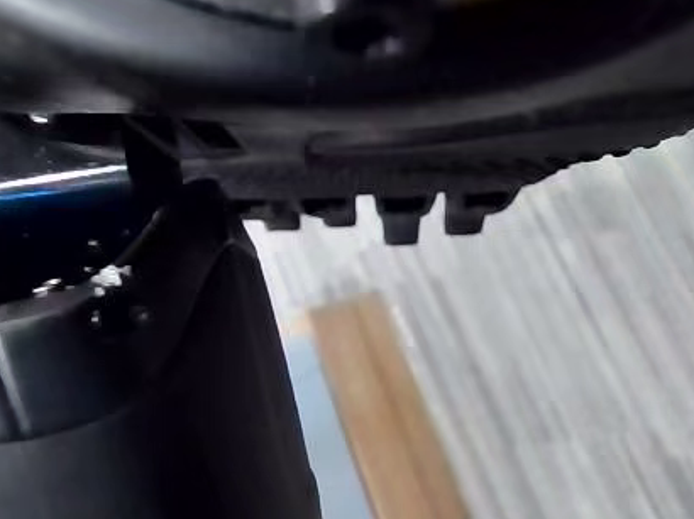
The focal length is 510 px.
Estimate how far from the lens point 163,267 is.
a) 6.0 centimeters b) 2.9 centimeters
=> a
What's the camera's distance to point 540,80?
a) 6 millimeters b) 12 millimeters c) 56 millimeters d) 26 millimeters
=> c
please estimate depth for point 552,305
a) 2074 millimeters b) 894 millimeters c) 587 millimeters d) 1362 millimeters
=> b
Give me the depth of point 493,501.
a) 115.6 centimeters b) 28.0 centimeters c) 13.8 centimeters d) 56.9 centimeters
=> a
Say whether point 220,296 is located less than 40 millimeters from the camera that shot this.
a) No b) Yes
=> a
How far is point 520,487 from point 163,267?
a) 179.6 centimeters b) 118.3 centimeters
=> b
